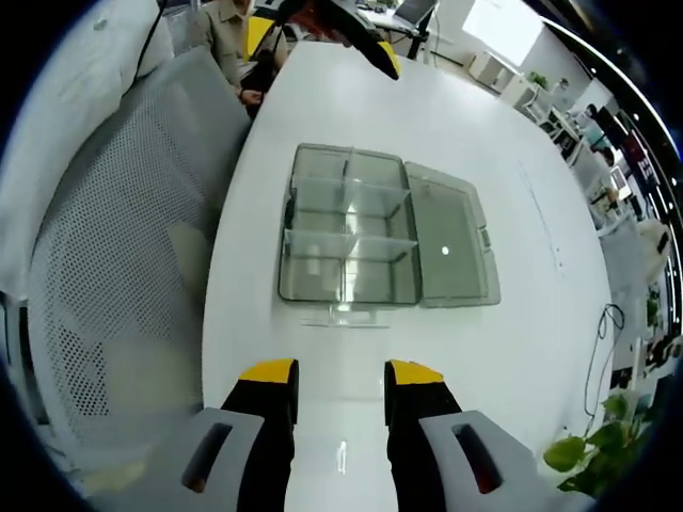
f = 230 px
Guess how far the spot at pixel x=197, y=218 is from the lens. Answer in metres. 0.216 metres
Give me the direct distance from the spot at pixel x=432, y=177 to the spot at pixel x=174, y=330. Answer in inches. 12.9 inches
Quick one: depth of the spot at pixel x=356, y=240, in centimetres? 18.6 centimetres
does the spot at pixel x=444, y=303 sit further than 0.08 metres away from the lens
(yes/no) Yes
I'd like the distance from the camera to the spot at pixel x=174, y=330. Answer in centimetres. 16.1 centimetres
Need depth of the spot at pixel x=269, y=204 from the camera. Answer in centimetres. 23.4 centimetres
